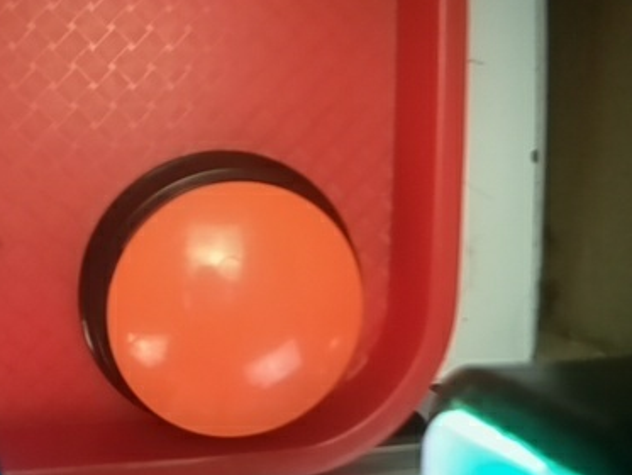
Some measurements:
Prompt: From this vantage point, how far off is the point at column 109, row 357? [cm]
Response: ~13.9 cm.

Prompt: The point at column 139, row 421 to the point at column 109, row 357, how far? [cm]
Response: ~4.0 cm.

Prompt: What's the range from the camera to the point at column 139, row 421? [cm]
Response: ~16.9 cm.

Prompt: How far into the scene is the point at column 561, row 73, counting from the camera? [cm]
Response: ~20.6 cm.

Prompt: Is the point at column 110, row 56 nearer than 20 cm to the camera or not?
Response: Yes.

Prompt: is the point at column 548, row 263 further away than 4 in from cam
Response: Yes.

